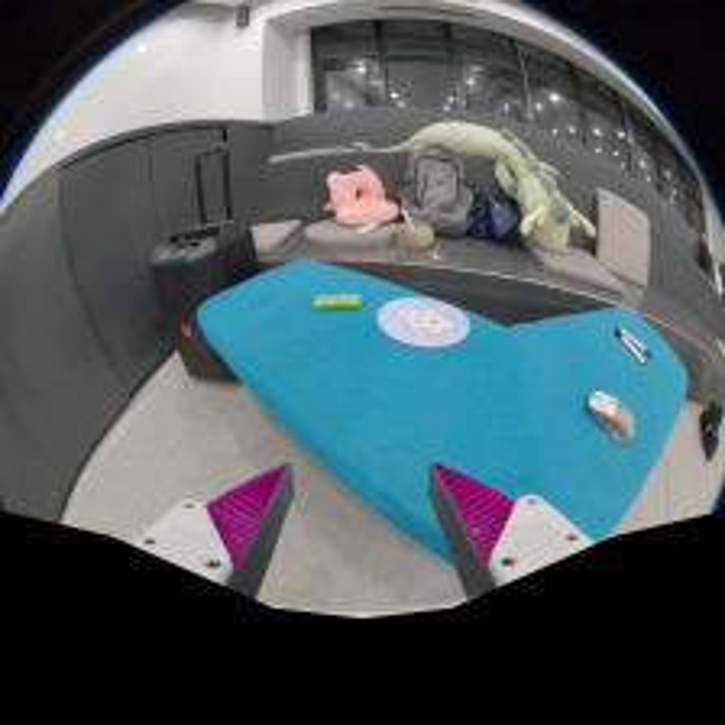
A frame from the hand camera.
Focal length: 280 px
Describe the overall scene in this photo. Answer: A two-jawed gripper with magenta inner faces points toward a blue-covered surface holding a few small items, including a computer mouse and some pens. Behind it is a dark bench with cushions, a backpack and a long green plush dragon, and a black suitcase stands to the left. Dark windows with reflected lights run along the top of the room.
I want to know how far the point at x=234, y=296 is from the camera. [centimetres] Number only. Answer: 74.2
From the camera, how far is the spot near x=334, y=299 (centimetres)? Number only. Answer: 65.4
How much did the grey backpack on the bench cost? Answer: The photo gives no way to tell what the backpack cost.
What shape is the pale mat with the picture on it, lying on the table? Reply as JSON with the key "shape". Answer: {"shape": "round"}
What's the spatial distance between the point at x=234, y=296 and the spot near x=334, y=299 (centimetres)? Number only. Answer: 31.8
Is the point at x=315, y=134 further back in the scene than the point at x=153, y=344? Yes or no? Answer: yes
